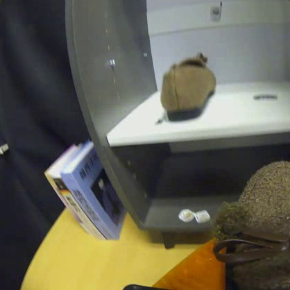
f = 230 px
1. If I'm looking through this camera, how far away is the yellow floor near column 93, row 275? Answer in centimetres. Leave out the unit.
44.9
2. What is the distance between the camera and the shoe cabinet near column 99, row 87? Answer in centimetres. Leave out the unit.
33.0
3. What's the as-the-crow-flies distance from the point at column 199, row 20 to the point at column 72, row 119? Answer in centimetres. Leave out the unit.
54.0
4. Distance between the shoe cabinet near column 99, row 87 and the yellow floor near column 93, row 275 please
Answer in centimetres. Leave out the unit.
45.7
